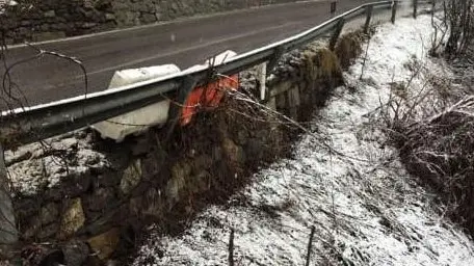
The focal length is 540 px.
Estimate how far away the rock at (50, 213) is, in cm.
376.7
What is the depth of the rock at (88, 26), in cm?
1061.7
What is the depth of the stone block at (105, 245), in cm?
421.9
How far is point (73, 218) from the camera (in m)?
3.930
